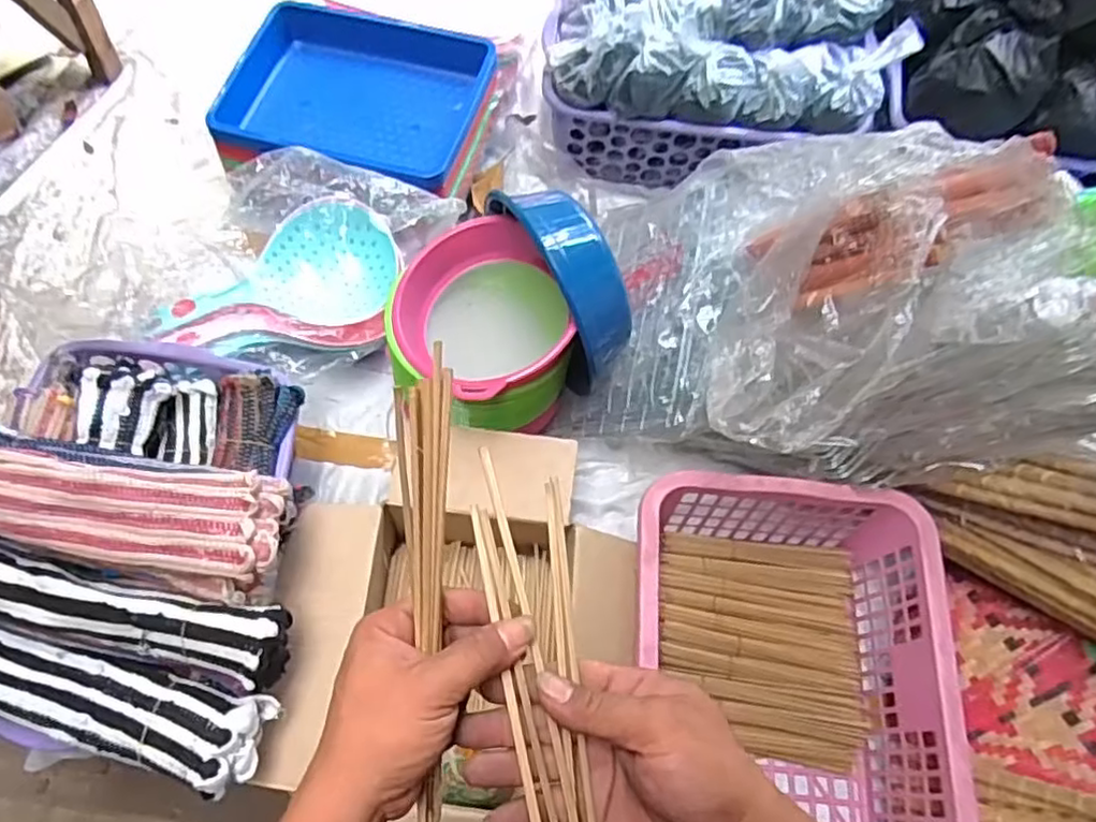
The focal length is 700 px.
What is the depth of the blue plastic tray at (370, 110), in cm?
94.3
